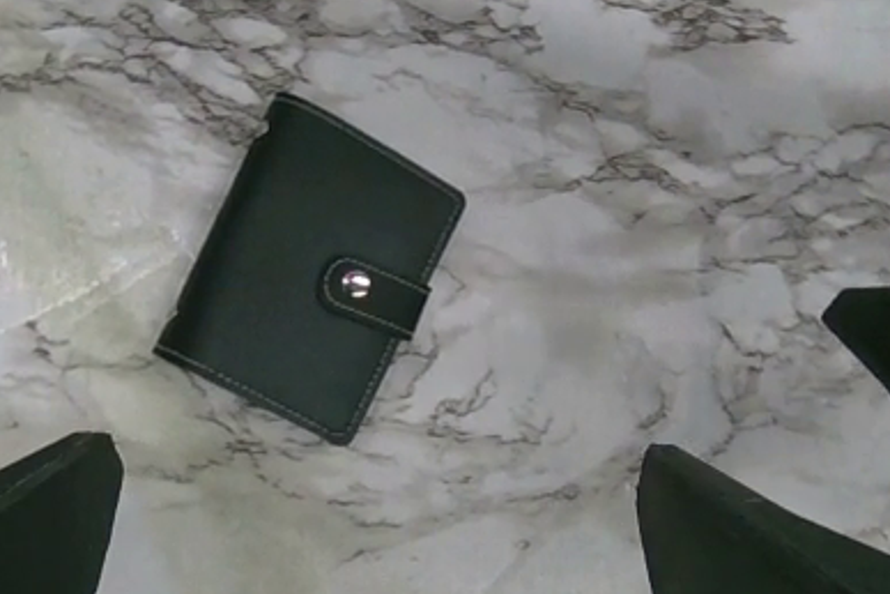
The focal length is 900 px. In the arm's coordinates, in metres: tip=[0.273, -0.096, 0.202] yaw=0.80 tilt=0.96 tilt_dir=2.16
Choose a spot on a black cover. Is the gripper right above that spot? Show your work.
Black cover: pixel (325, 203)
Going straight down, the gripper lands at: (239, 434)
Error right in the picture: about 0.027 m
Error up in the picture: about 0.082 m
Picture right, in the arm's axes = (cos(yaw), sin(yaw)) = (cos(0.80), sin(0.80)) = (0.697, 0.717)
Picture up, in the arm's axes = (-sin(yaw), cos(yaw)) = (-0.717, 0.697)
Move = error right * picture right + error up * picture up = 0.027 * (0.697, 0.717) + 0.082 * (-0.717, 0.697) = (-0.040, 0.077) m
Goal = tip + move = (0.273, -0.096) + (-0.040, 0.077) = (0.233, -0.019) m
Distance to move = sqrt((-0.040)^2 + 0.077^2) = 0.087 m
Lined up (within 0.02 m)? 0.087 >= 0.02, so no
